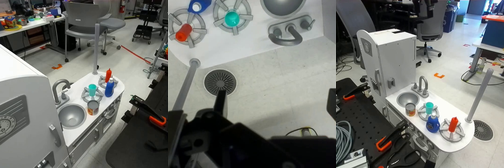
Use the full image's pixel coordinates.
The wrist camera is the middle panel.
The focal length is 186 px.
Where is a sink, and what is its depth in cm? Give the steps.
Location: (289, 6)
Edges: (260, 2), (305, 2)
Span in pixels = 305 − 260 = 45 px
True span ≈ 15.2 cm
Distance = focal length × true span / span in pixels = 186 × 15.2 / 45 = 62.8 cm
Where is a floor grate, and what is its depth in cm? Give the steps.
Location: (220, 82)
Edges: (204, 83), (236, 81)
Span in pixels = √((236 − 204)² + (83 − 81)²) = 32 px
True span ≈ 22.5 cm
Distance = focal length × true span / span in pixels = 186 × 22.5 / 32 = 130.8 cm
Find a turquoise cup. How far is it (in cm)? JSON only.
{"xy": [232, 19], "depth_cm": 57.2}
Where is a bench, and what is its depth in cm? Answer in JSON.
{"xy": [242, 45], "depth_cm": 70.4}
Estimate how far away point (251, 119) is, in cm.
147.6
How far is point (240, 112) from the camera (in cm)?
144.3
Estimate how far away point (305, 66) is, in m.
1.267
